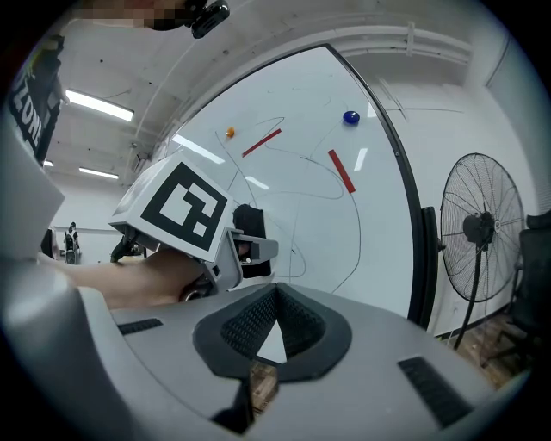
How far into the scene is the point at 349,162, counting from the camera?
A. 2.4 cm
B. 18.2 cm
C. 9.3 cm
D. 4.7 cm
B
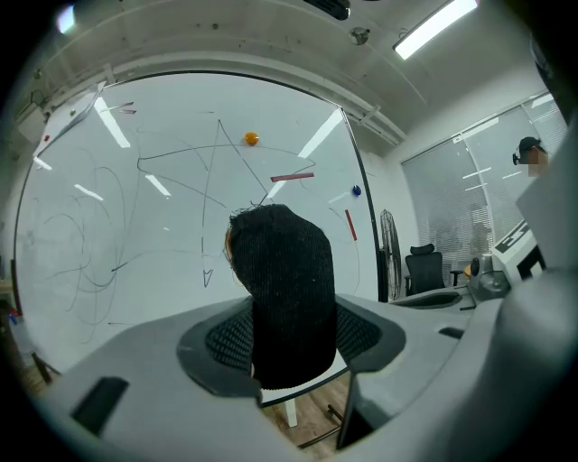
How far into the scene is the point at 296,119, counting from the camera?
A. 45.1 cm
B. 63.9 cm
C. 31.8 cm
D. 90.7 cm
C
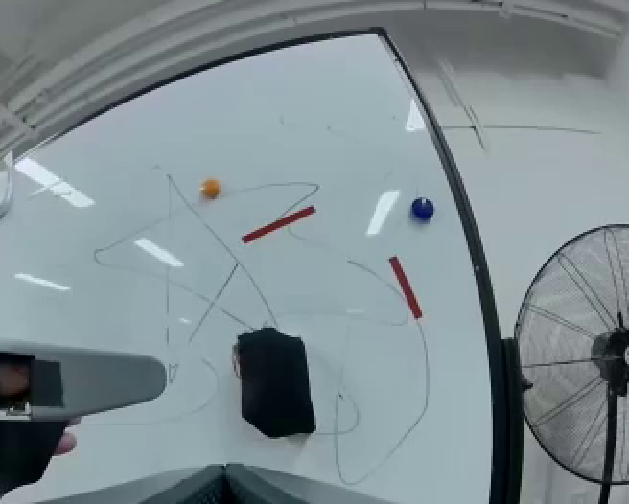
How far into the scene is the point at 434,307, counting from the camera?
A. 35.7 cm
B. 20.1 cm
A
